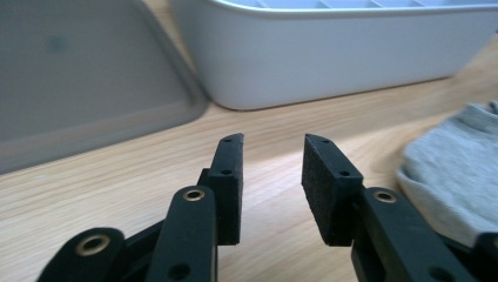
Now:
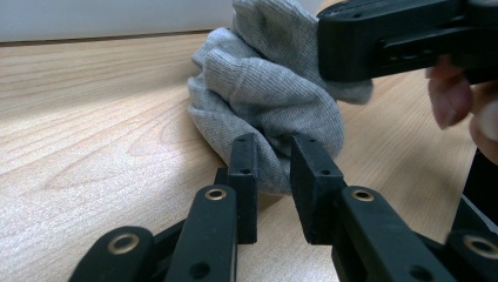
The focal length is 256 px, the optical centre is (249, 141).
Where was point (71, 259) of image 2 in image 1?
hidden
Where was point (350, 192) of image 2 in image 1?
on the gripper
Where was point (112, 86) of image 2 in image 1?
[332, 132]
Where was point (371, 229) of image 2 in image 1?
on the gripper
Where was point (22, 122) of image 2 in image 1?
[296, 154]
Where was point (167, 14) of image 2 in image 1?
[359, 81]
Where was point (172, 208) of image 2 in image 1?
hidden
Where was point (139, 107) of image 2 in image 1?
[353, 146]
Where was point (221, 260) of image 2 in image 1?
on the gripper
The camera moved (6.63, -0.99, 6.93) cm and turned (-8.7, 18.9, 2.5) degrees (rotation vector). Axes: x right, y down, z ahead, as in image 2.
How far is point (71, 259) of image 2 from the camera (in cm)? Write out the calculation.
Match in image 1: hidden, so can't triangulate
Depth by eye: about 8.3 cm
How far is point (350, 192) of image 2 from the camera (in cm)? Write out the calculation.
Match in image 1: it moves with the camera, so can't triangulate
Depth by eye: about 6.5 cm
